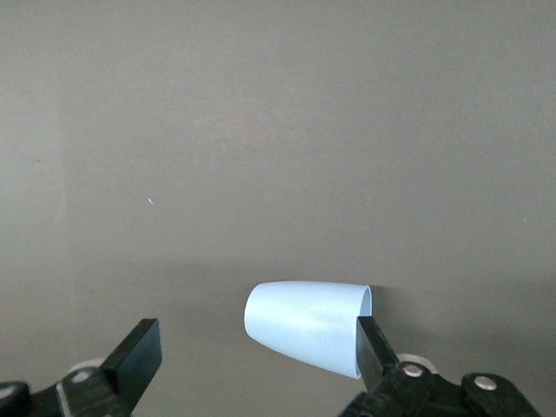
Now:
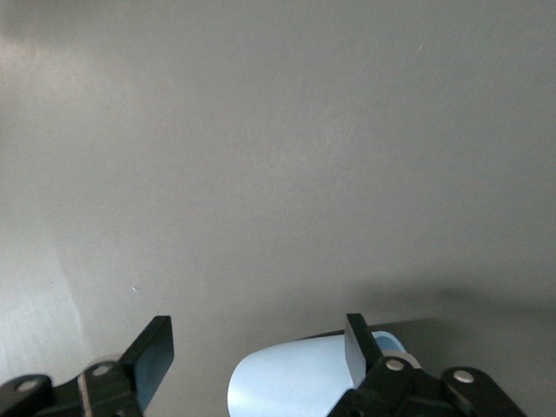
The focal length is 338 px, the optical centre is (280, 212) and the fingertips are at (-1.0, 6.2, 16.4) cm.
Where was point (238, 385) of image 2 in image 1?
[254, 305]
